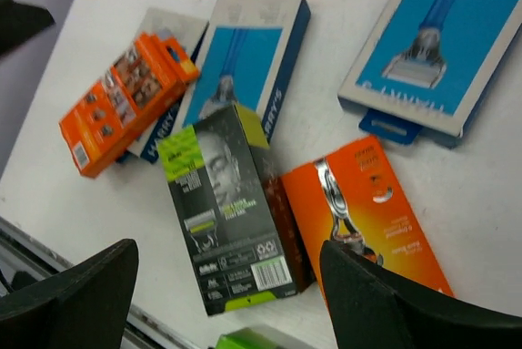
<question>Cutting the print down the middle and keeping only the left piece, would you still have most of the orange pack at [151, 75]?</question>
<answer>Yes.</answer>
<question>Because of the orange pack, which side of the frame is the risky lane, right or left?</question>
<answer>Left.</answer>
